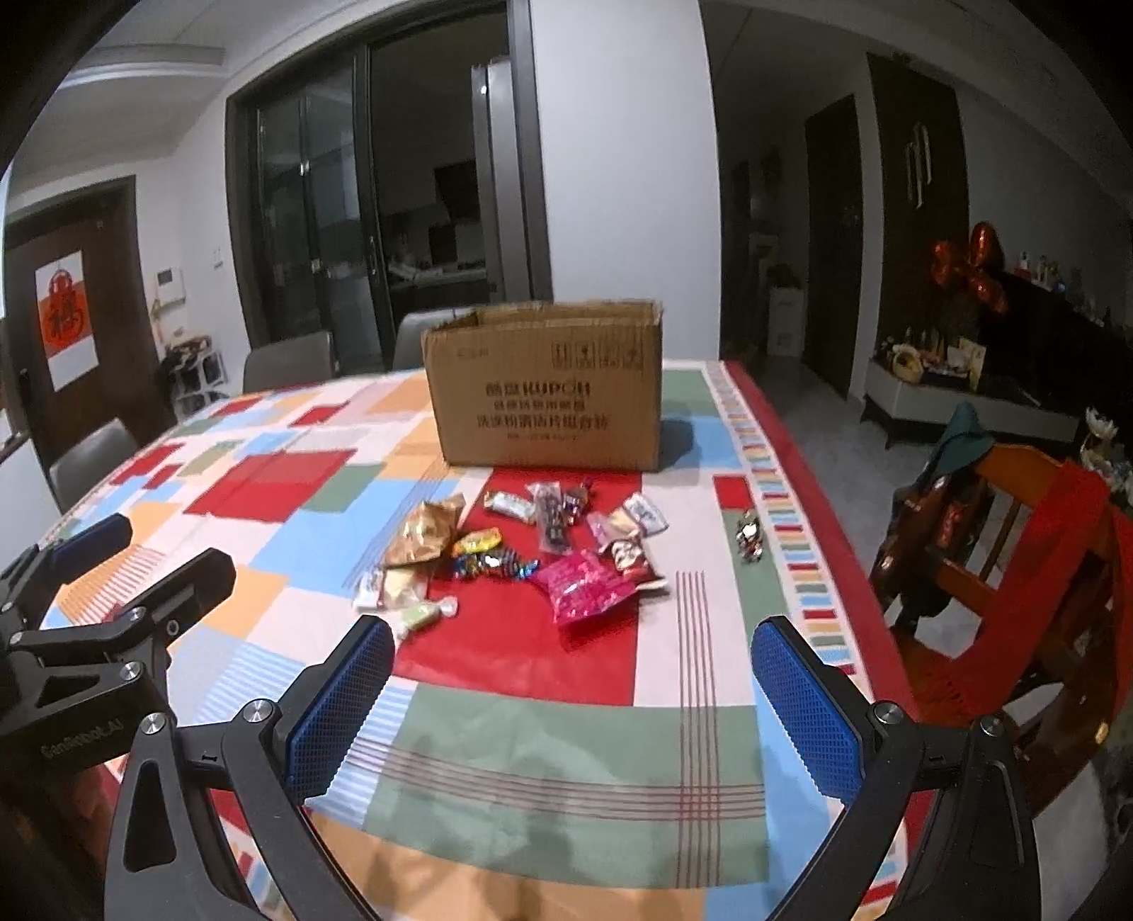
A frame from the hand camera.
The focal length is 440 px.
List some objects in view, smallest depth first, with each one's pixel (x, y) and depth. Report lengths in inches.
- pink snack packet: [578, 587]; 10.7 in
- clear plastic snack packet: [381, 588]; 12.0 in
- silver wrapped candy: [748, 534]; 12.7 in
- gold snack packet: [429, 530]; 12.8 in
- yellow candy packet: [479, 541]; 13.0 in
- clear plastic snack packet: [550, 520]; 13.8 in
- clear plastic snack packet: [605, 531]; 13.8 in
- cardboard box: [571, 385]; 15.4 in
- gray chair: [408, 355]; 35.7 in
- gray chair: [309, 358]; 36.4 in

